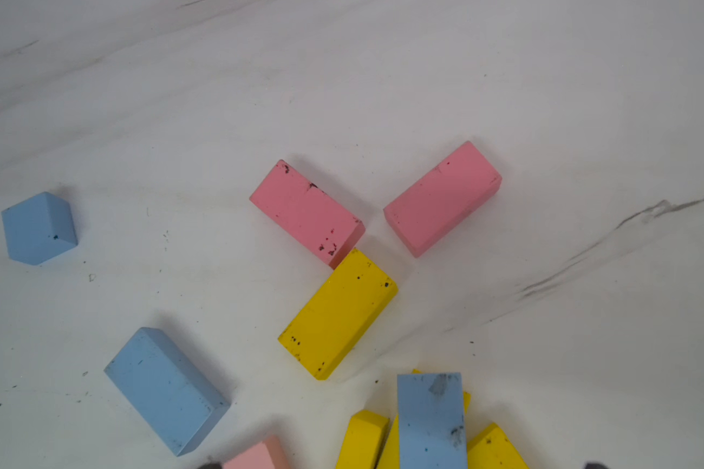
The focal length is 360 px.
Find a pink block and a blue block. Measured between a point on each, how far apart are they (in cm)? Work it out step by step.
Pink block: at (297, 204), depth ≈ 20.3 cm
Blue block: at (177, 400), depth ≈ 18.4 cm
Offset across the image ≈ 11.1 cm
Depth offset = 20.3 − 18.4 = 1.9 cm
Total distance = √(offset across the image² + depth offset²) = √(11.1² + 1.9²) = 11.3 cm
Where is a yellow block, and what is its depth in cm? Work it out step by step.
Position in the image: (343, 307)
Edge pixels: (299, 361), (377, 267)
Size in pixels = √((377 − 299)² + (361 − 267)²) = 122 px
True size ≈ 6.0 cm
Depth = focal length × true size / size in pixels = 360 × 6.0 / 122 = 17.7 cm
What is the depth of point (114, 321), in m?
0.21
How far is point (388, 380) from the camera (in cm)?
19.3
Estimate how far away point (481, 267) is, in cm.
20.3
